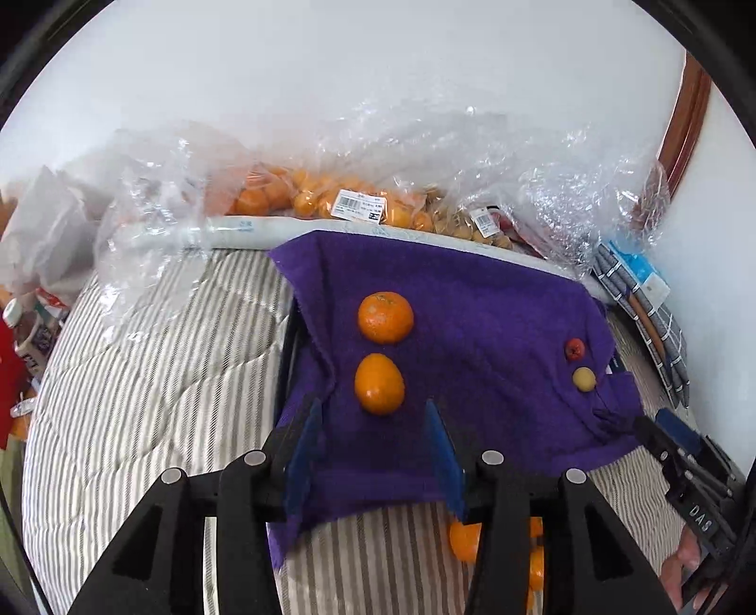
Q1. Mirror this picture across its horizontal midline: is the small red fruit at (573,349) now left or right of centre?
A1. right

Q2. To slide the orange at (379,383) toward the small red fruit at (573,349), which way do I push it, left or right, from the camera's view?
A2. right

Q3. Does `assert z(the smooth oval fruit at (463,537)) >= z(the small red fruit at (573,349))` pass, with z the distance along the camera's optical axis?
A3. no

